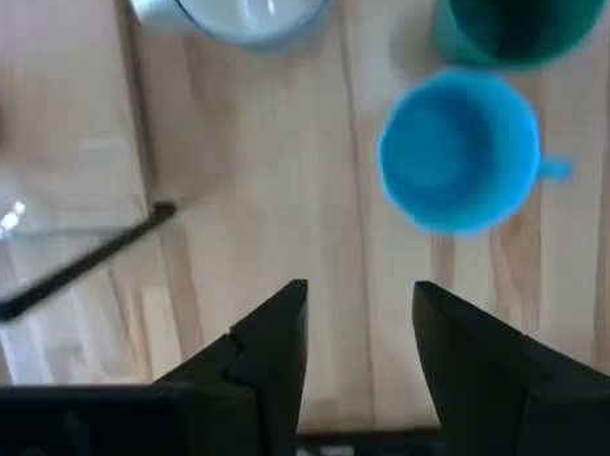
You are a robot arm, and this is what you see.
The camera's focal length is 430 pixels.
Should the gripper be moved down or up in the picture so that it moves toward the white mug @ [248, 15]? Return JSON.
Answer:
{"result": "up"}
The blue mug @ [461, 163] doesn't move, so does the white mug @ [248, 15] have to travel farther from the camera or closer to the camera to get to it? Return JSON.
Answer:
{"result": "farther"}
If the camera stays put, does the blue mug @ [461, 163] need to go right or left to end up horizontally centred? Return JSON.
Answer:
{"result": "left"}
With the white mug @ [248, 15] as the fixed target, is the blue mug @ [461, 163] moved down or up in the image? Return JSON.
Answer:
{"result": "up"}
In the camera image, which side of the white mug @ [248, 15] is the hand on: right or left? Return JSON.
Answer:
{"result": "right"}
